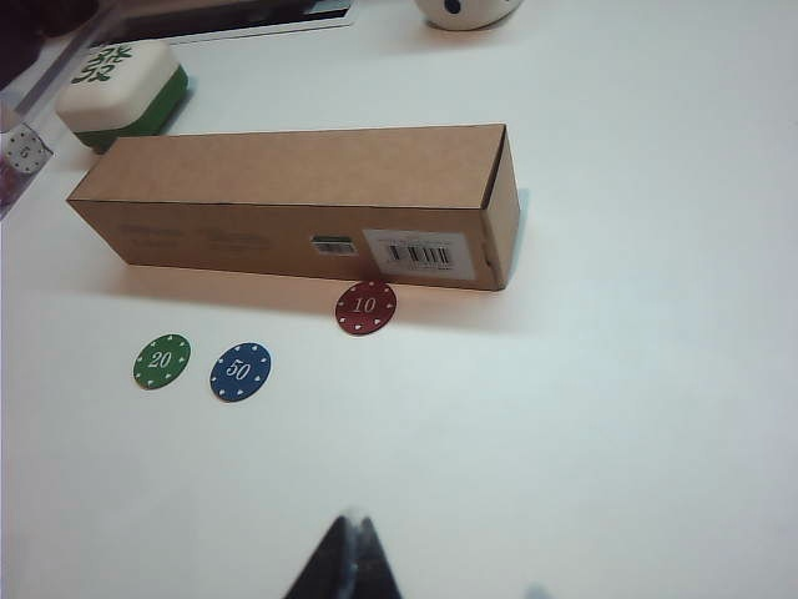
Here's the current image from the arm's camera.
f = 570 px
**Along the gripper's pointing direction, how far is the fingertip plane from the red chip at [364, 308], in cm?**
22.9 centimetres

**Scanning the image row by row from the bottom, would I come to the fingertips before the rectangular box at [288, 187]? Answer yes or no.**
yes

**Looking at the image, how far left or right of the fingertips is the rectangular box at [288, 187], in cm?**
left 6.4 centimetres

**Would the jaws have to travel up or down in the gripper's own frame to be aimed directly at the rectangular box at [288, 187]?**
down

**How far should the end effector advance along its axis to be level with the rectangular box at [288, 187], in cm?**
25.0 centimetres

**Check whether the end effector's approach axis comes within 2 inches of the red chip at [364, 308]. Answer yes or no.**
no

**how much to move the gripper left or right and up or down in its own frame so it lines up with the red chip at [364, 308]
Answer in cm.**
left 2.1 centimetres and down 10.5 centimetres

